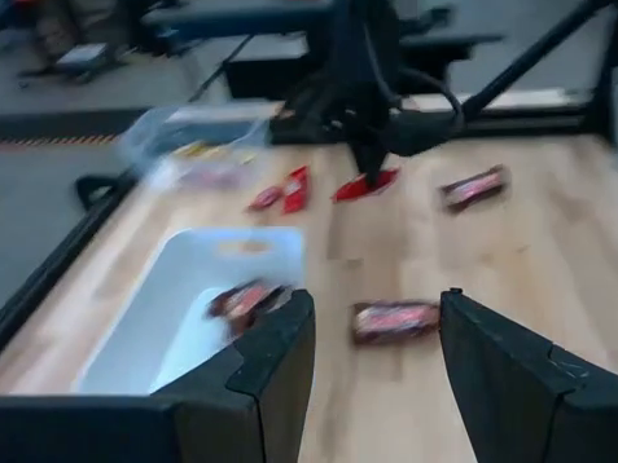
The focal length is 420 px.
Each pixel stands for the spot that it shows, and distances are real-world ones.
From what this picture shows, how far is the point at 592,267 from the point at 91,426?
0.502 m

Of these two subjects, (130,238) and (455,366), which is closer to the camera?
(455,366)

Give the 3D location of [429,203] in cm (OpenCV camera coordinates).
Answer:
(16.0, -3.7, 54.5)

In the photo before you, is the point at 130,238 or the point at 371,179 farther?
the point at 130,238

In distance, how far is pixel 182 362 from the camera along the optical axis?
40.2cm

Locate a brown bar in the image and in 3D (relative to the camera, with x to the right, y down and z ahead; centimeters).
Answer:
(395, 320), at (8.0, 8.1, 37.8)

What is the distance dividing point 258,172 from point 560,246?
42.6 centimetres

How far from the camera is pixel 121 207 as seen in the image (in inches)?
24.81

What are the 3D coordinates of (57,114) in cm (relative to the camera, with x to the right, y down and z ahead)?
(-188.0, -88.1, 328.7)

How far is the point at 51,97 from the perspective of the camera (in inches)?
140.15

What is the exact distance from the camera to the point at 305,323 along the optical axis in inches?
3.43

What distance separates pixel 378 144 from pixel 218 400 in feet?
1.343

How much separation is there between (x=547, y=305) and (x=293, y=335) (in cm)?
39.7

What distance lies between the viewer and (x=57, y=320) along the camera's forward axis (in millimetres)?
473

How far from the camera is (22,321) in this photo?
473 mm

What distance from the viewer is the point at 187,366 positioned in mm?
398

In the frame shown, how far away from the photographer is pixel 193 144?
0.717 m

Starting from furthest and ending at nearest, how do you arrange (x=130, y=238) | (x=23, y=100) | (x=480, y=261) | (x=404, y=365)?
(x=23, y=100) → (x=130, y=238) → (x=480, y=261) → (x=404, y=365)
